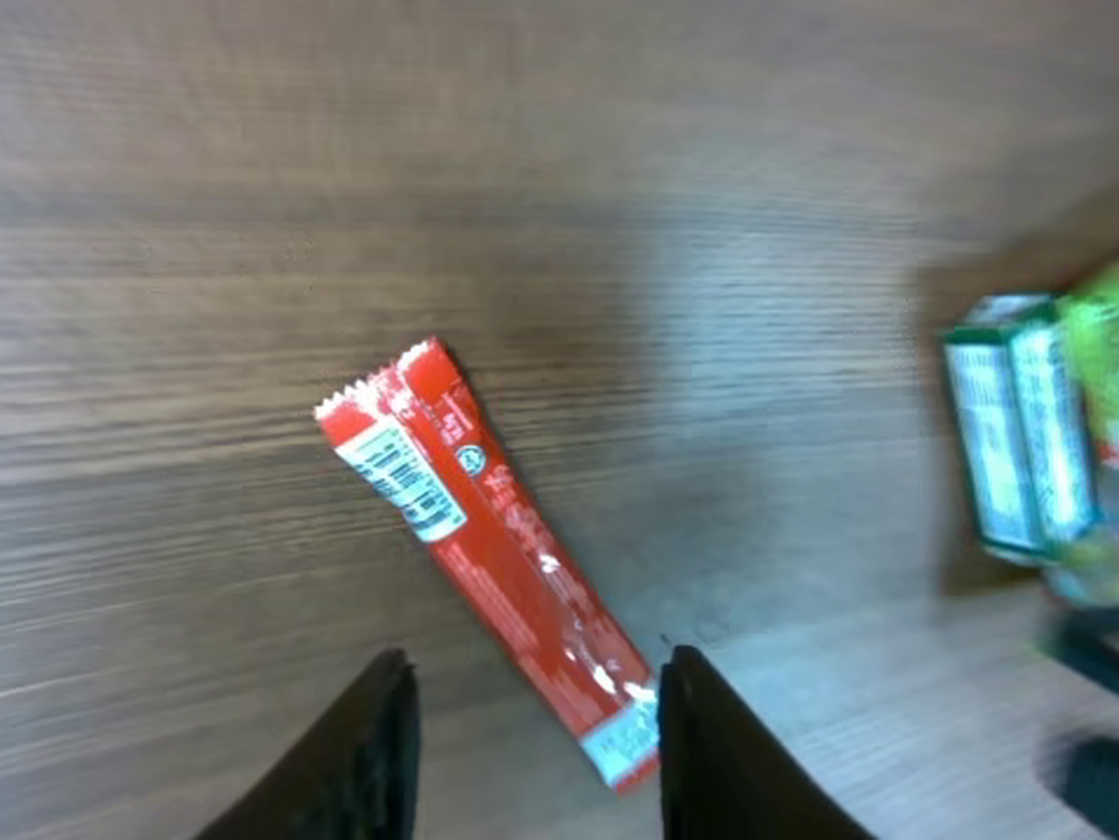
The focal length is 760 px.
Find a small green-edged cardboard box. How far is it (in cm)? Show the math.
Position in the image: (1019, 397)
Edge pixels: (997, 295), (1047, 558)
Apparent span = √((1047 - 997)² + (558 - 295)²) = 268 px
True span ≈ 9.9 cm
Depth = focal length · true span / apparent span = 760 · 9.9 / 268 = 28.1 cm
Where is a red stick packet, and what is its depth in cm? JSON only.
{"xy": [409, 432], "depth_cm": 18.5}
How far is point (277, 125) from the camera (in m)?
0.169
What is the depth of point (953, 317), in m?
0.277
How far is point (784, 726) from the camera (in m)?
0.271
